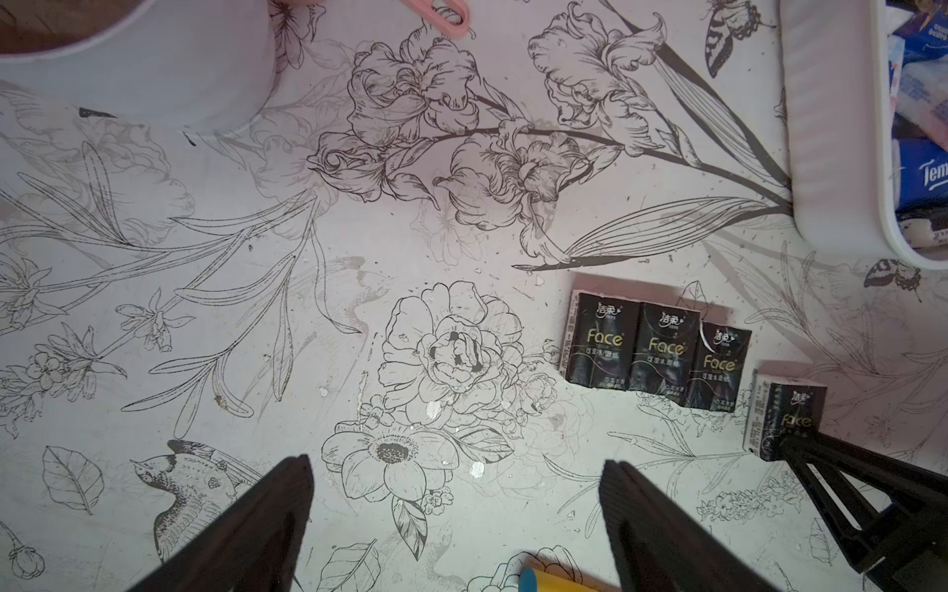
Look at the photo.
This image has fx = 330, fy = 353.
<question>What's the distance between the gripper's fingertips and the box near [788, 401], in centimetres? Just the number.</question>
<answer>30.1</answer>
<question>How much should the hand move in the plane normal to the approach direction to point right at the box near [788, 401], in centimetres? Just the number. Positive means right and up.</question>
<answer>25.3, -10.0</answer>
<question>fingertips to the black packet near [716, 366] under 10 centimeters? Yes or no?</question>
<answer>no</answer>
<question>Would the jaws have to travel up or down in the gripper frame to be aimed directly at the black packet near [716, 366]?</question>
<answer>down</answer>
